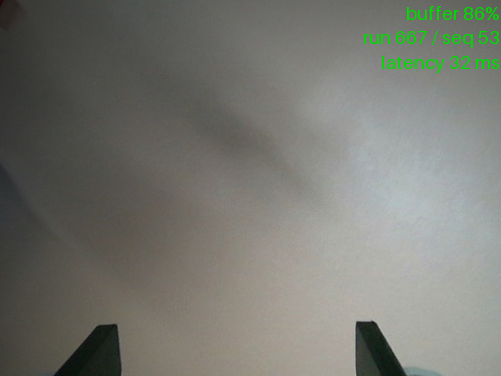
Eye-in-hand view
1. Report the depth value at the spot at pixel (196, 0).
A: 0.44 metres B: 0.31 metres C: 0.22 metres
A
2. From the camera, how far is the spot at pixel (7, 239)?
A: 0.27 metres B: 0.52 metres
B
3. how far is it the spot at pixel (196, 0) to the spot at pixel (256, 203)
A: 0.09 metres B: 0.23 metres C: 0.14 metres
B
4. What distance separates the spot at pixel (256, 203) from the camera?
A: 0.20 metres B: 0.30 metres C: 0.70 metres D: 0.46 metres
D
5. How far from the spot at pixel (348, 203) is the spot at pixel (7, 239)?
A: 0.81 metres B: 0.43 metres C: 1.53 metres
B
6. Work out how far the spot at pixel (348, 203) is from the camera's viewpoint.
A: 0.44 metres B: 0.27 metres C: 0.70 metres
A
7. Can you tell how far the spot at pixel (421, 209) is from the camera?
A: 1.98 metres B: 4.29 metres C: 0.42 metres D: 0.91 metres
C
